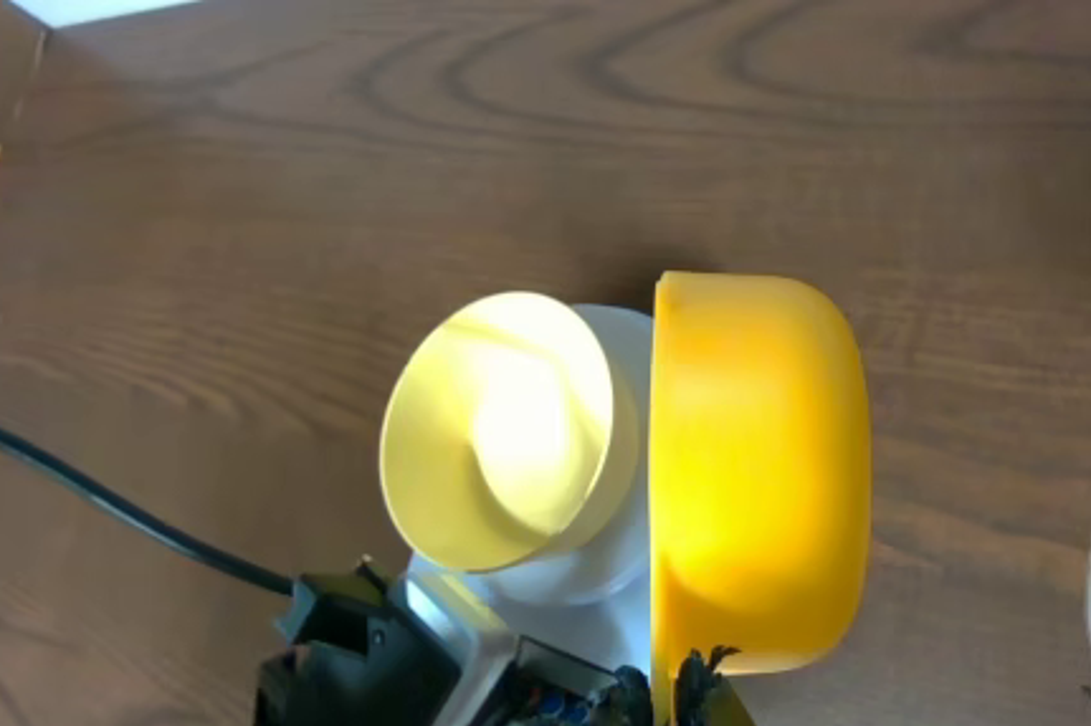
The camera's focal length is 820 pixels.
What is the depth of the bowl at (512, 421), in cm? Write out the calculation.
True span ≈ 11.4 cm
Edge pixels: (473, 301), (534, 554)
Span in pixels = √((534 - 473)² + (554 - 301)²) = 260 px
Distance = focal length · true span / span in pixels = 820 · 11.4 / 260 = 36.0 cm
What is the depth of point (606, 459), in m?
0.31
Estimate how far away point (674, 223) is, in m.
0.42
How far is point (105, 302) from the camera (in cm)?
66.0
